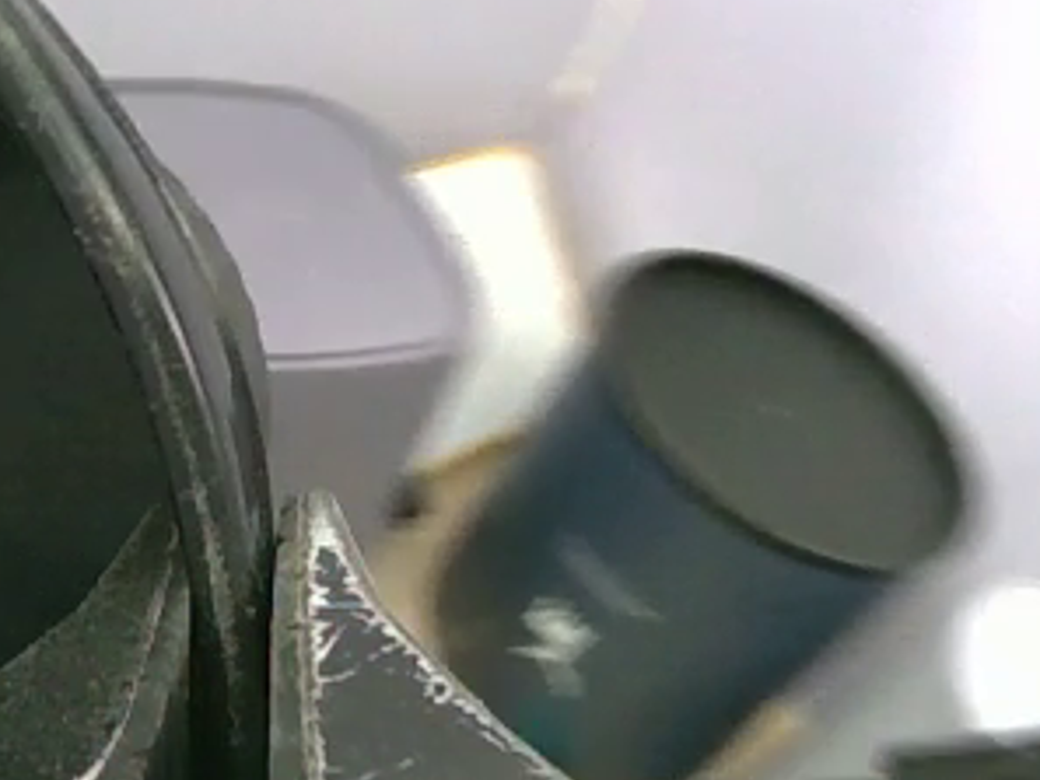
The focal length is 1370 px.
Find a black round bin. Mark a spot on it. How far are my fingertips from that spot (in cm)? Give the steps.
Where the fingertips would meet: pixel (250, 521), depth: about 14.8 cm
Black round bin: pixel (740, 470), depth: about 68.2 cm
Forward = object depth - fingertip depth = 68.2 - 14.8 = 53.4 cm
Right of the fingertips: about 21.6 cm
Down from the fingertips: about 6.5 cm
Total distance = sqrt(forward^2 + right^2 + down^2) = sqrt(53.4^2 + 21.6^2 + 6.5^2) = 58.0 cm
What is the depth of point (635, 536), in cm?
71.5
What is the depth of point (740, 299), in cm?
79.6
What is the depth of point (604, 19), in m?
1.073
